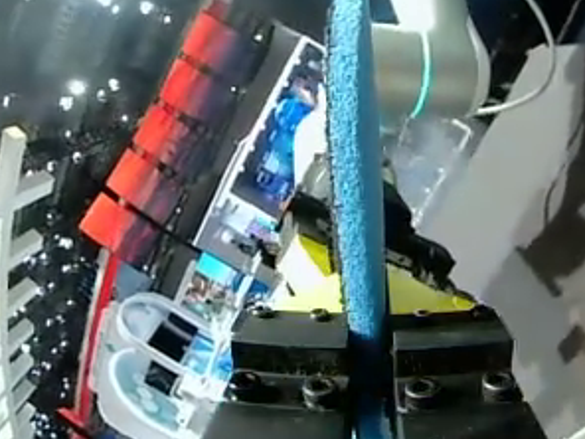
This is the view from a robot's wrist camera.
- Euclidean the point at x=313, y=238–the point at x=222, y=123 (feet): 23
- distance to the point at x=119, y=190 minus distance to the insole seen at x=352, y=216 (feet): 23
- which farther the point at x=222, y=123 vs the point at x=299, y=212: point at x=222, y=123
- the point at x=170, y=78-the point at x=313, y=238 closer to camera: point at x=313, y=238
- the point at x=74, y=206 depth (feet): 23
- d(the point at x=299, y=212, the point at x=170, y=78) (feet): 24
